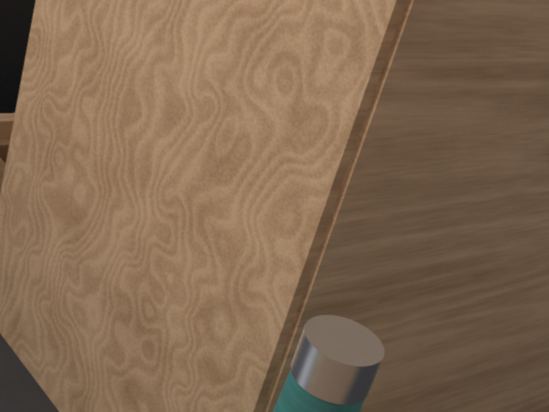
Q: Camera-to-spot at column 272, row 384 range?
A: 480mm
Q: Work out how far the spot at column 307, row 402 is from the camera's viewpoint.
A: 355mm
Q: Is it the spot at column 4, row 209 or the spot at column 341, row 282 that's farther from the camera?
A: The spot at column 4, row 209
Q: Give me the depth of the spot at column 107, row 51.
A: 550mm
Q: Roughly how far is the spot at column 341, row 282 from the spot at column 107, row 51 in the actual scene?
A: 191mm
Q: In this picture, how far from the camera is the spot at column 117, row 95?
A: 547mm
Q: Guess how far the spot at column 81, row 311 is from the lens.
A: 596mm
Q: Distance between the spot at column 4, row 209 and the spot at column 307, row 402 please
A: 365mm
